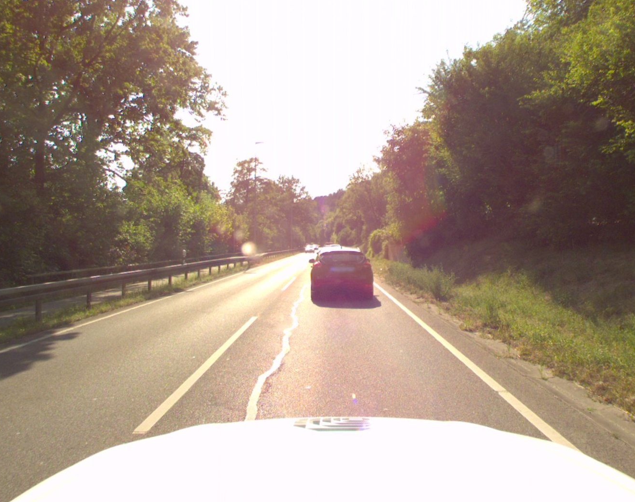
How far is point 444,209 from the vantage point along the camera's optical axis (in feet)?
79.4

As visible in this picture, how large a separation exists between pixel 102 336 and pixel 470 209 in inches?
670

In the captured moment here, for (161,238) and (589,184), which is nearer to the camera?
(589,184)

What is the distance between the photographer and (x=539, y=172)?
12.5 metres

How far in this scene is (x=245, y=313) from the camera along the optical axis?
10.4 m

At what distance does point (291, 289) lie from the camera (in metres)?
16.1

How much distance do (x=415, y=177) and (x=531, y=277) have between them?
1226 centimetres

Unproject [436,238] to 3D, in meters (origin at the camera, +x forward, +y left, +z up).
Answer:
(23.35, -5.99, 0.61)

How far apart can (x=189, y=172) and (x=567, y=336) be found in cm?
4658

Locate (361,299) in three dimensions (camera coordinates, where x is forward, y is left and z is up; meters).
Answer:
(13.13, -1.25, -1.33)

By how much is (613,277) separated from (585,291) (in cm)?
54

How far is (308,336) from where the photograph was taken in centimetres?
774

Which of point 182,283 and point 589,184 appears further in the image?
point 182,283

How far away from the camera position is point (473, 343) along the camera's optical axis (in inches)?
275

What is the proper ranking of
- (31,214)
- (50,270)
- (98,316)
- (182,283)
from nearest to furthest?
1. (98,316)
2. (31,214)
3. (50,270)
4. (182,283)

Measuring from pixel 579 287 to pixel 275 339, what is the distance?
20.3 feet

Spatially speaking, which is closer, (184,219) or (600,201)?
(600,201)

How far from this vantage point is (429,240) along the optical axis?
77.6 feet

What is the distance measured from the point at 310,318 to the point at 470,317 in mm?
3196

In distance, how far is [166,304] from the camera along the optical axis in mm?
12494

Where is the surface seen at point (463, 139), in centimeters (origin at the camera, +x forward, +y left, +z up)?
(1435, -456, 342)

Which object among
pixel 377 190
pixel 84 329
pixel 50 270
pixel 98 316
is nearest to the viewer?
pixel 84 329

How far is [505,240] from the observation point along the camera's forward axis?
1766 cm
